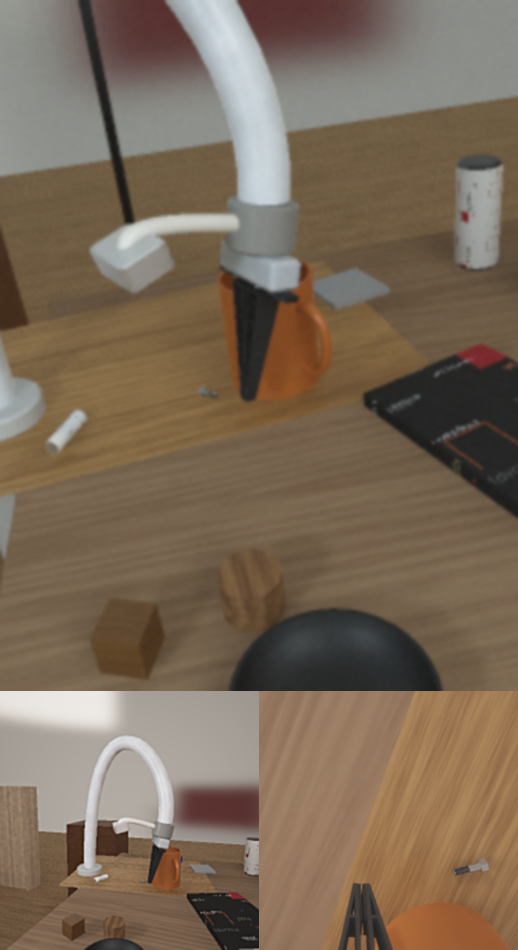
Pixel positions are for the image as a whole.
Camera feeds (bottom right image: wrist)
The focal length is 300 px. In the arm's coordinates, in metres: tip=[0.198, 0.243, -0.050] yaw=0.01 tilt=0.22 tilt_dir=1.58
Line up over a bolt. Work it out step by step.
Bolt: at (472, 867)
Spot straight below the gripper: (359, 868)
Gap right in the picture ≈ 0.071 m
Gap up in the picture ≈ 0.005 m
Picture right, in the arm's axes = (cos(yaw), sin(yaw)) = (cos(0.01), sin(0.01)) = (1.000, 0.010)
Picture up, in the arm's axes = (-sin(yaw), cos(yaw)) = (-0.010, 1.000)
Move = gap right · picture right + gap up · picture up = 0.071 · (1.000, 0.010) + 0.005 · (-0.010, 1.000) = (0.071, 0.006) m
Target = tip + move = (0.198, 0.243) + (0.071, 0.006) = (0.269, 0.249) m
Distance to move = √(0.071² + 0.006²) = 0.071 m
Lined up to begin with (within 0.02 m)? 0.071 ≥ 0.02, so no
